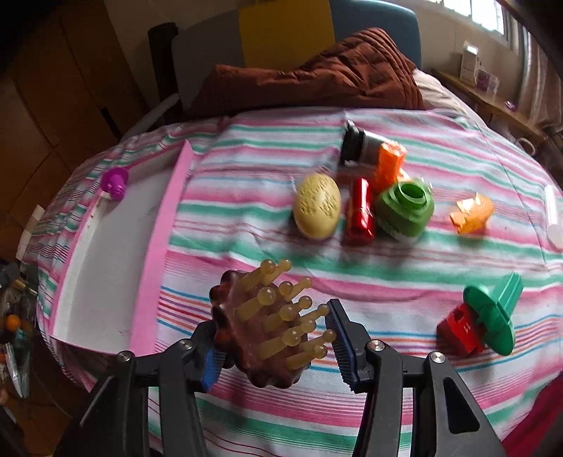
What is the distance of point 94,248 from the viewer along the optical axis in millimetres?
236

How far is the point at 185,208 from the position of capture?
238 millimetres

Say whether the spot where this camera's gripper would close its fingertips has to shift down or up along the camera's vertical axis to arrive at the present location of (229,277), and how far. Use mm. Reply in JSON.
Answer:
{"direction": "up", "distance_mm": 22}

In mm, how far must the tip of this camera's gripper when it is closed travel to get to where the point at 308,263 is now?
59

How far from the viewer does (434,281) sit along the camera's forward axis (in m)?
0.152

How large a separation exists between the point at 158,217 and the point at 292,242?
13.5 cm

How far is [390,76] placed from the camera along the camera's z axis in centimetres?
30.0

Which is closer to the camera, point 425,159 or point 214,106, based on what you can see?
point 425,159

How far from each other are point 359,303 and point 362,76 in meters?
0.445

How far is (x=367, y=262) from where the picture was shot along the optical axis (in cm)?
17.4

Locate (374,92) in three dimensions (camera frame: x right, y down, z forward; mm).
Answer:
(181, -296, 310)

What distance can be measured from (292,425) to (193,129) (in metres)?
0.491

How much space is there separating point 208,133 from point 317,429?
1.481 feet

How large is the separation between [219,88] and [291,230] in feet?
1.097

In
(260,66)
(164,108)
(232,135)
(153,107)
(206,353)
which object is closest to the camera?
(206,353)

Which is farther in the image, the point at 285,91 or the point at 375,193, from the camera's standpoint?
the point at 285,91

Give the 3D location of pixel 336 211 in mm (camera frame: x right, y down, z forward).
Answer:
(49, -30, 182)

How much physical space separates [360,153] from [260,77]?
257 millimetres

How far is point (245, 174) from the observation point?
0.255 meters

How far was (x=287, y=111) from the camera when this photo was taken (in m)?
0.348

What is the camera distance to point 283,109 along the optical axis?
352 millimetres

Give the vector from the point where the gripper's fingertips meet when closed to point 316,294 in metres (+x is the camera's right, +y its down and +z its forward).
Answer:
(0.027, 0.001, 0.034)

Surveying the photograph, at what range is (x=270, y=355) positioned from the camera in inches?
3.18

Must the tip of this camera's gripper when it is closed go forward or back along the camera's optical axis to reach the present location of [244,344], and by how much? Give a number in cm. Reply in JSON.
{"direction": "back", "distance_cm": 4.9}

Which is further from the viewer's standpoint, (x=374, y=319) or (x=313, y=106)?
(x=313, y=106)

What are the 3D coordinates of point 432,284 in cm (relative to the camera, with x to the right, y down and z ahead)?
(13.2, 3.3, 15.1)

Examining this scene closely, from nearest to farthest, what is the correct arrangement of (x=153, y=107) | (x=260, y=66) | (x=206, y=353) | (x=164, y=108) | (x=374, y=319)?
1. (x=206, y=353)
2. (x=374, y=319)
3. (x=260, y=66)
4. (x=164, y=108)
5. (x=153, y=107)
